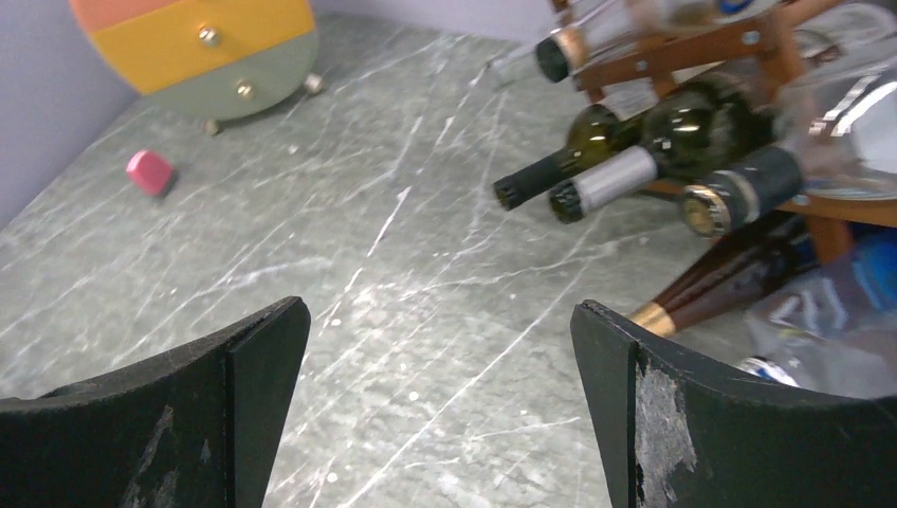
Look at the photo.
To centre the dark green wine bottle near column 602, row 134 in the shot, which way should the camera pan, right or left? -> Right
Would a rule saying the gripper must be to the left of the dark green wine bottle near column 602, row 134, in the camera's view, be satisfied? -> Yes
